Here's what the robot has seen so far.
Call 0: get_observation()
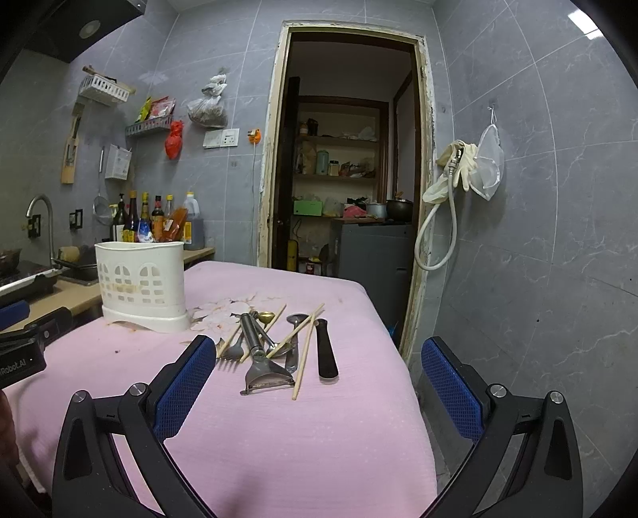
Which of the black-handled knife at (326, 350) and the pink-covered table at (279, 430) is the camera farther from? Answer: black-handled knife
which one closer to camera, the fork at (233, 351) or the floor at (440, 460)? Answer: fork
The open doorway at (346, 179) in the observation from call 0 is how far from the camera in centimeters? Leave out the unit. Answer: 221.8
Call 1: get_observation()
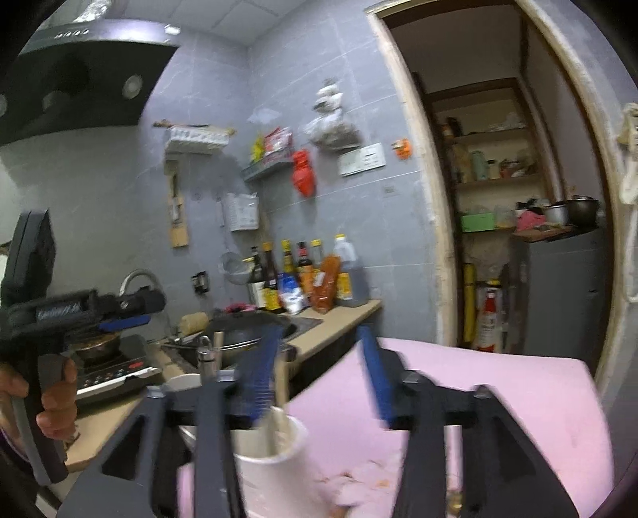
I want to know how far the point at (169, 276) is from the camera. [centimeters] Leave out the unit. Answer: 78.3
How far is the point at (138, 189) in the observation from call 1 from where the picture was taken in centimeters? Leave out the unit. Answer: 68.8
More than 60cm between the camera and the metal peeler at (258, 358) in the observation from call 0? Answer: No
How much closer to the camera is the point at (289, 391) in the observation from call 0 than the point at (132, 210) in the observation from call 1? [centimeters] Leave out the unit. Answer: 44.9
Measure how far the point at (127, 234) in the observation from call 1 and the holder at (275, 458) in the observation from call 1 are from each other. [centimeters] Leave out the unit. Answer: 86.5
